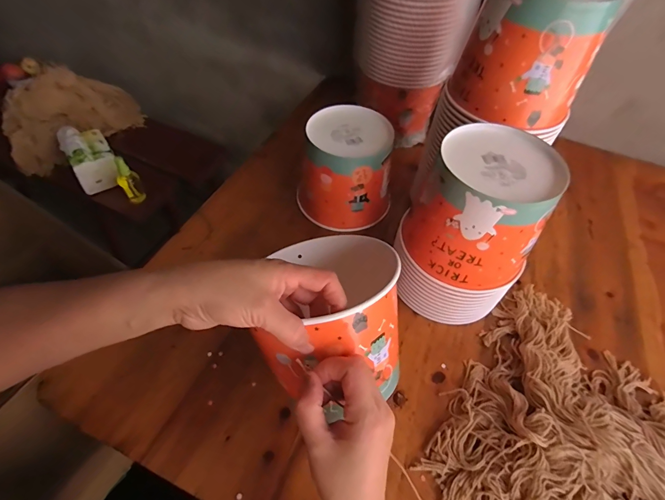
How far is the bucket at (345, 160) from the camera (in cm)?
56.4
